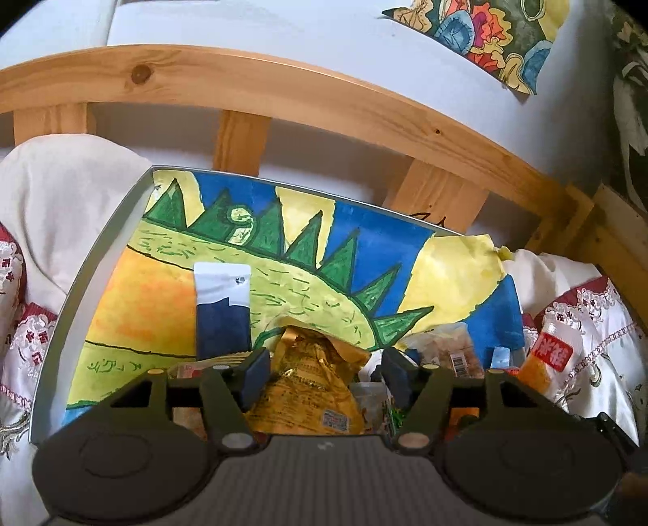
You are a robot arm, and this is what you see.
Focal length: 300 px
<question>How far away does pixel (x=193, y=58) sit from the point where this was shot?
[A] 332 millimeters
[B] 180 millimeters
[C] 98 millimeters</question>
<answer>B</answer>
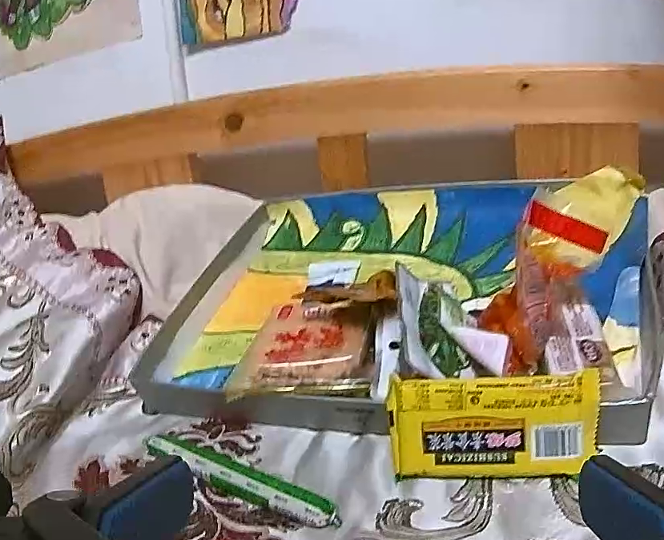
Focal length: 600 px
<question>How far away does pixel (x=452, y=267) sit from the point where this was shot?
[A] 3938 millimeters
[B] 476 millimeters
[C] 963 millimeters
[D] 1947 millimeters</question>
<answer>B</answer>
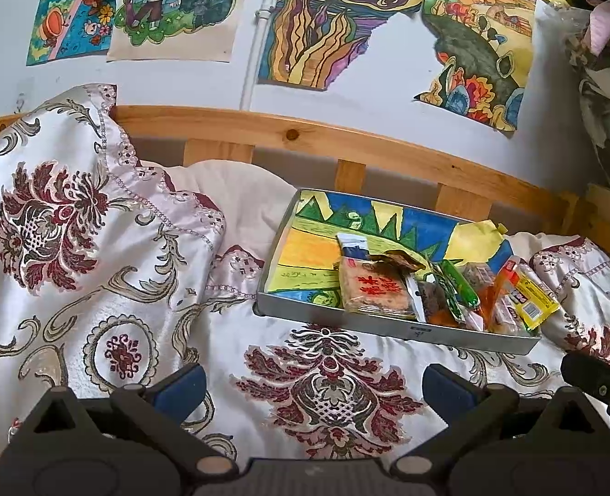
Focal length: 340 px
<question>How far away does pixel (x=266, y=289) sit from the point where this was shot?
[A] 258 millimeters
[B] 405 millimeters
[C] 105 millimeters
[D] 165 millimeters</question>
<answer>B</answer>
